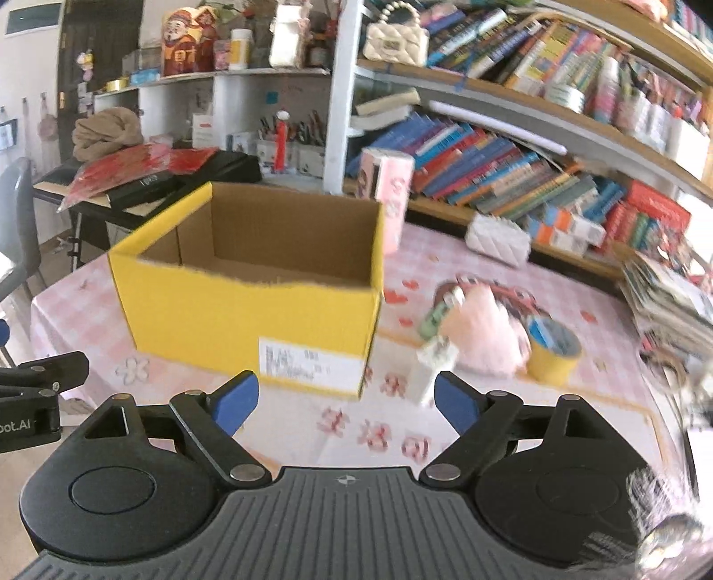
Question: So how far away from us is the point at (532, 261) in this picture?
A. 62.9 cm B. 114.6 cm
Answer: A.

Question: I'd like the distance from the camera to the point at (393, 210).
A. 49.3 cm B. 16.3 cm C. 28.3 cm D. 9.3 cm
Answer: A.

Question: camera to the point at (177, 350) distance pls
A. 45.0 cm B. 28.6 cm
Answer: B.

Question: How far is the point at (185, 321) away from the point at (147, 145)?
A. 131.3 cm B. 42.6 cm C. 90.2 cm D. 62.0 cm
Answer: C.

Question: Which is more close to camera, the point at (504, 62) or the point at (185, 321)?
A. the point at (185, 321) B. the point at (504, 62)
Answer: A.

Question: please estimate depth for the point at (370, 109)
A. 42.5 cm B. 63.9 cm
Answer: B.

